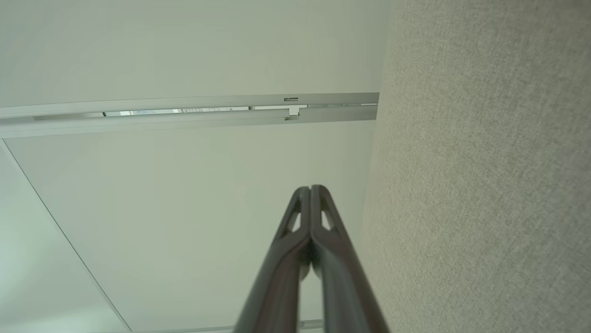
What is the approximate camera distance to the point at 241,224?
36.90 inches

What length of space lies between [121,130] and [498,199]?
828 millimetres

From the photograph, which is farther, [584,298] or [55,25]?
[55,25]

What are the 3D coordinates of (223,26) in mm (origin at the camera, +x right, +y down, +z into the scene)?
(-156, -305, 631)

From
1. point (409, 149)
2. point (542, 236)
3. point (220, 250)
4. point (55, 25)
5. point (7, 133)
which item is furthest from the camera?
point (220, 250)

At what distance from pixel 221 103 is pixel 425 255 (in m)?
0.606

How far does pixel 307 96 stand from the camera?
72.1cm

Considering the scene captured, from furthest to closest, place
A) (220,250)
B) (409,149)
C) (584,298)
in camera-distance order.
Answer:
(220,250)
(409,149)
(584,298)

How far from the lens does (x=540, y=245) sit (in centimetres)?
13.9

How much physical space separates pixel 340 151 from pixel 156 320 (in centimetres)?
109.3

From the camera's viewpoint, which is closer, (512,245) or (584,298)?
(584,298)

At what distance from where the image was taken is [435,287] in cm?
23.9

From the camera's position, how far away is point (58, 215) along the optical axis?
2.937 feet

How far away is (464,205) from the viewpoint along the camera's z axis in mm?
196

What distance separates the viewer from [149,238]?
957 millimetres

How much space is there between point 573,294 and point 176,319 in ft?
4.613

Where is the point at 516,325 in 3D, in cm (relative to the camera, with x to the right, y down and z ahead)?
(12.6, 9.0, 15.5)

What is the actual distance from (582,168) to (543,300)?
0.071 m

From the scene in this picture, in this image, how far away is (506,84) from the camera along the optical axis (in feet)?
0.513

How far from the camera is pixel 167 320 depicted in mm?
1225

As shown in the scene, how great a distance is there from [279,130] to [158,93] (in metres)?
0.309

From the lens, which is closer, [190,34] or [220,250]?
[190,34]

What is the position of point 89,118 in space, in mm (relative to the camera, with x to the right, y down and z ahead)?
(-523, -121, 732)
